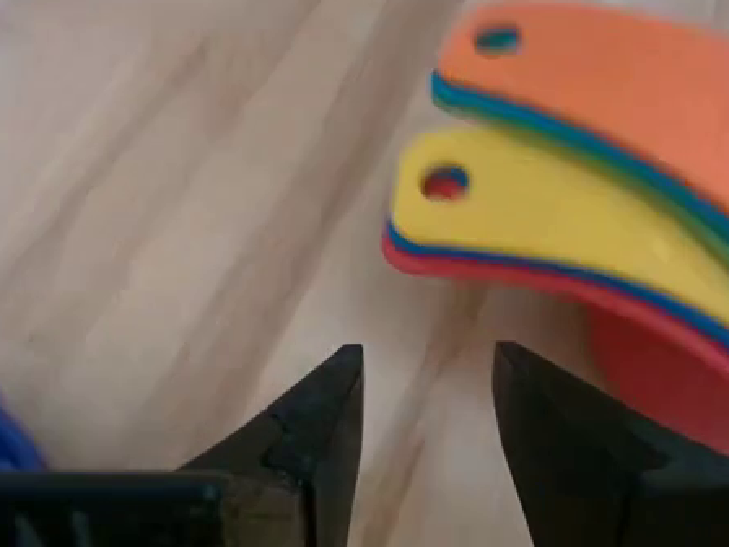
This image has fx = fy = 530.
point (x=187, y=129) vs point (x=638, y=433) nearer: Point (x=638, y=433)
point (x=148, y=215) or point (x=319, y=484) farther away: Point (x=148, y=215)
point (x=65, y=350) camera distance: 5in
